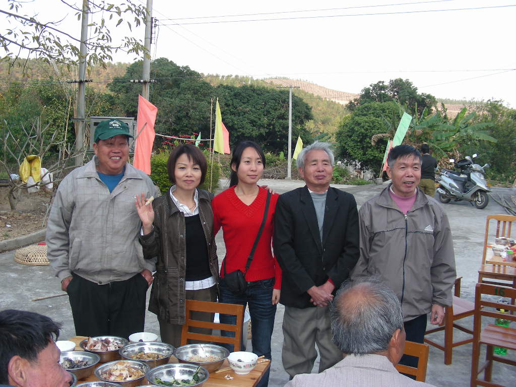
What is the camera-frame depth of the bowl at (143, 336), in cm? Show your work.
Edges: (128, 337), (158, 336)
Real size across the view ~ 12.8 cm
Size in pixels = sqrt((158 - 128)**2 + (337 - 336)**2) = 30 px
Focal length ~ 570 px
Depth = focal length * real size / size in pixels = 570 * 12.8 / 30 = 243.2 cm
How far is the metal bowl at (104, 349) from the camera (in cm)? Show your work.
Edges: (80, 347), (128, 342)
Real size across the view ~ 19.9 cm
Size in pixels = sqrt((128 - 80)**2 + (347 - 342)**2) = 48 px
Depth = focal length * real size / size in pixels = 570 * 19.9 / 48 = 236.3 cm
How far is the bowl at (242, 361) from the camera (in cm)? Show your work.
Edges: (227, 359), (258, 359)
Real size across the view ~ 12.1 cm
Size in pixels = 258 - 227 = 31 px
Depth = focal length * real size / size in pixels = 570 * 12.1 / 31 = 222.5 cm
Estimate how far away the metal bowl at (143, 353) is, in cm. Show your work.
Edges: (120, 354), (172, 354)
Real size across the view ~ 20.7 cm
Size in pixels = 172 - 120 = 52 px
Depth = focal length * real size / size in pixels = 570 * 20.7 / 52 = 226.9 cm
